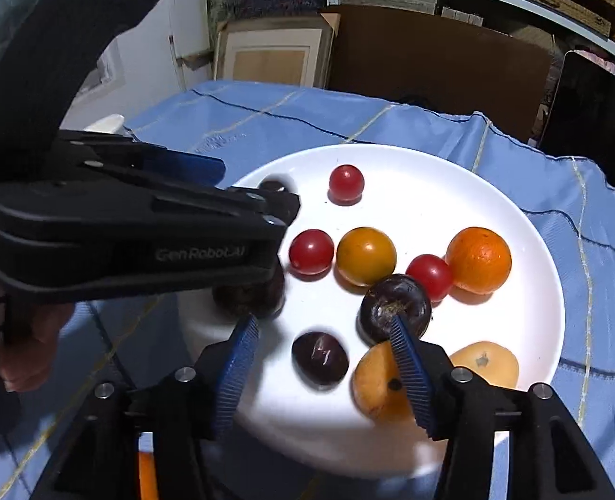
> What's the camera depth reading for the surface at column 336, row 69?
1034 millimetres
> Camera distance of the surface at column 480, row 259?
155 millimetres
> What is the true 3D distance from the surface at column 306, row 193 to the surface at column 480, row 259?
151 millimetres
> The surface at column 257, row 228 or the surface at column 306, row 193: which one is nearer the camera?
the surface at column 257, row 228
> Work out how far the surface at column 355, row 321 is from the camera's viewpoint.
176 millimetres
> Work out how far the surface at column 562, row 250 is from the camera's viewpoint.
199 millimetres
